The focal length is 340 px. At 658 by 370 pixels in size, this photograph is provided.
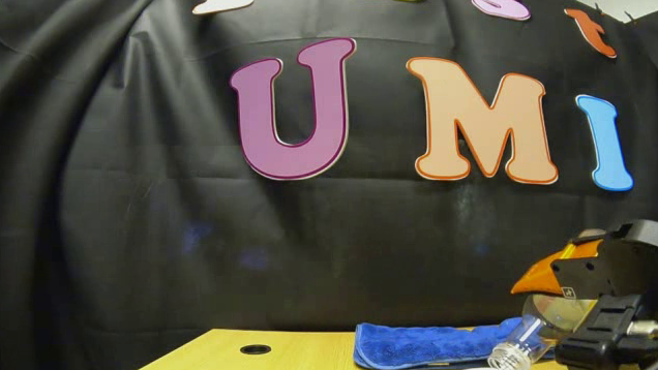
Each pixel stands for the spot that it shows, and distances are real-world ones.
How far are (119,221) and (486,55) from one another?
0.91 m

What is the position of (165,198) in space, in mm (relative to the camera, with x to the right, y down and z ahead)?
(-350, 17, 652)

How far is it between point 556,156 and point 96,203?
0.99m

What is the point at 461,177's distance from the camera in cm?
61.4

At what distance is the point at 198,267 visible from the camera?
627 mm

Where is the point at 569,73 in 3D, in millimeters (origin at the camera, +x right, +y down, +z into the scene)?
(609, -387, 667)

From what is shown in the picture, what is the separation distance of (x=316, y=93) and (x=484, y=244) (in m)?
0.46

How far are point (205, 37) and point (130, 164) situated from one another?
0.42 meters

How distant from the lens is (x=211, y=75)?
71.9cm

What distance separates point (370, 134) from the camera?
65.2cm

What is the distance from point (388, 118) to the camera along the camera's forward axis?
65.7 centimetres

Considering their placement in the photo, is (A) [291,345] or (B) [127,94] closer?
(A) [291,345]

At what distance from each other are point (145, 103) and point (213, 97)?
16.4cm

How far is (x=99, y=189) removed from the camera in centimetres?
58.2

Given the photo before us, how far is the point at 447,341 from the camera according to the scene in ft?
1.30

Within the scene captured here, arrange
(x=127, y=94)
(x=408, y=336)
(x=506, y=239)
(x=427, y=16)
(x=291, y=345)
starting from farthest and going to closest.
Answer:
(x=427, y=16) > (x=127, y=94) > (x=506, y=239) > (x=291, y=345) > (x=408, y=336)

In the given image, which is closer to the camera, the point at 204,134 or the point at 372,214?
the point at 372,214

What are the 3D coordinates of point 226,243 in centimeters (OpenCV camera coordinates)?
(-20.9, 12.6, 63.4)

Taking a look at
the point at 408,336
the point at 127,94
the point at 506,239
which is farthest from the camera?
the point at 127,94

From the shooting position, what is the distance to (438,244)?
0.60 metres

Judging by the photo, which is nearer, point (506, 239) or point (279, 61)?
point (506, 239)

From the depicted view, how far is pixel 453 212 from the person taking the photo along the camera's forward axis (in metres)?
0.61

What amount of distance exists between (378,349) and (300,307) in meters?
0.24
